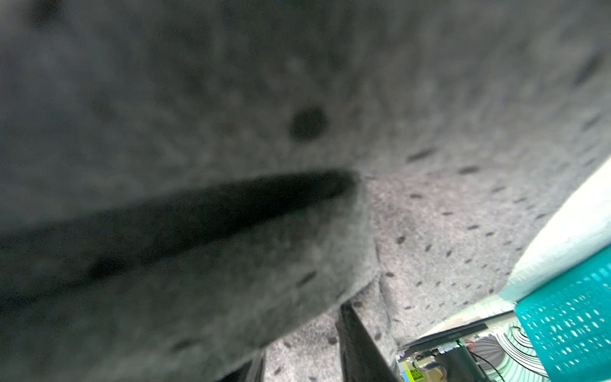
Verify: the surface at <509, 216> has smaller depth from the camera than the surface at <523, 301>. Yes
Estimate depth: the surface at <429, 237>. 10 centimetres
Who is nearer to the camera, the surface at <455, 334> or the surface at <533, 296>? The surface at <533, 296>
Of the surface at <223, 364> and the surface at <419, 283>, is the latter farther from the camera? Yes
